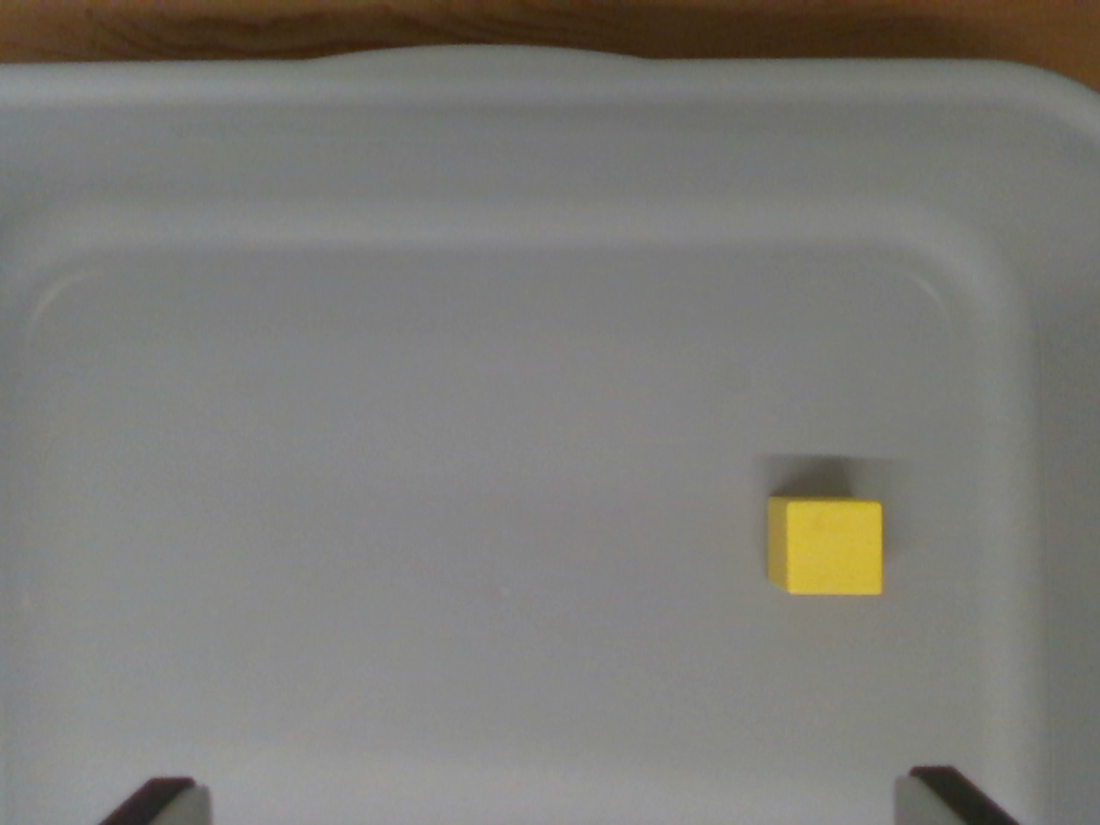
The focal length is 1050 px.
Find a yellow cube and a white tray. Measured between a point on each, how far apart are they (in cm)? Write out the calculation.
Yellow cube: pixel (822, 540), depth ≈ 48.5 cm
White tray: pixel (421, 365), depth ≈ 53.1 cm
Gap across the image ≈ 20.8 cm
Depth gap = 53.1 - 48.5 = 4.6 cm
Total distance = √(gap across the image² + depth gap²) = √(20.8² + 4.6²) = 21.3 cm
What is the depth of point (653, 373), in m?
0.533
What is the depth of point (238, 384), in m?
0.529
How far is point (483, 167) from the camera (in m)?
0.532
